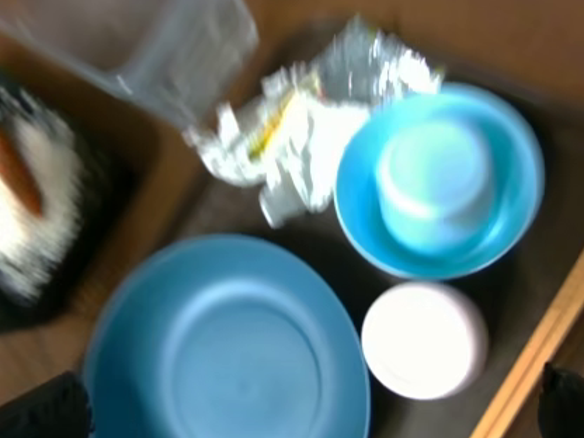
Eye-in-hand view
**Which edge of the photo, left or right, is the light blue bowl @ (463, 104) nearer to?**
Right

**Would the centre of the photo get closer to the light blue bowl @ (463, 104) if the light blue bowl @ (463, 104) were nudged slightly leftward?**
Yes

